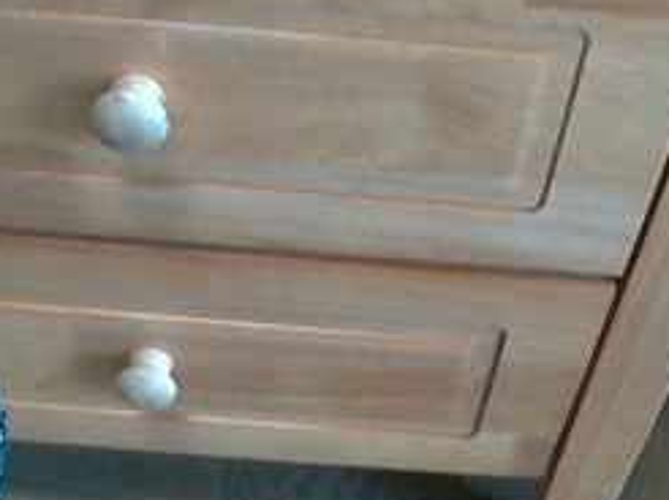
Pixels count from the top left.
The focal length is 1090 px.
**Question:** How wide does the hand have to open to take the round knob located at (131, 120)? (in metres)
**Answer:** 0.024 metres

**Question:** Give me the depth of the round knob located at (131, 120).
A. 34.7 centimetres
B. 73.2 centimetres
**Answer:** A

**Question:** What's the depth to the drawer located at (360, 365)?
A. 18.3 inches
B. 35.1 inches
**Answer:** A

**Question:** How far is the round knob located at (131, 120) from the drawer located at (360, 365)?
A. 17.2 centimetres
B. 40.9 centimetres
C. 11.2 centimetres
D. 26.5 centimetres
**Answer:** A

